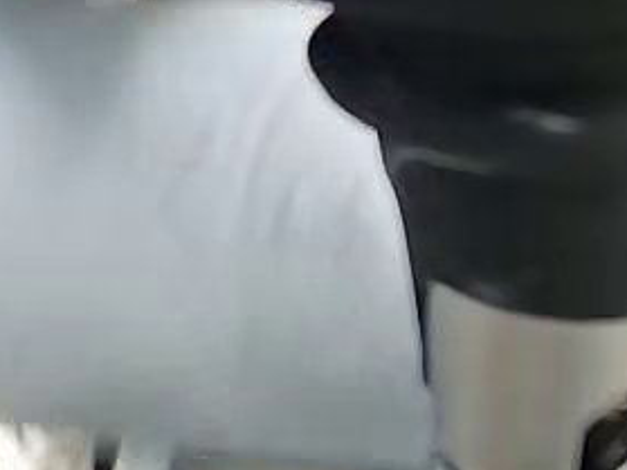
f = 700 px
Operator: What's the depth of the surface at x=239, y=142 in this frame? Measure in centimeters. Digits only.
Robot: 8.2
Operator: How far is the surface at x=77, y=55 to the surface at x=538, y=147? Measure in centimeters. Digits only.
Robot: 5.4
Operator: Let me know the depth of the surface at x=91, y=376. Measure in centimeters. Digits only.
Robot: 8.3
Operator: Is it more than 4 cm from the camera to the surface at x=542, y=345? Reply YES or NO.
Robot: YES.
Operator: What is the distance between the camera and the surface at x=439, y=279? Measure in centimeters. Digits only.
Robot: 7.0
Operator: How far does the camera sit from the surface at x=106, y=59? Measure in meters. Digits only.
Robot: 0.082
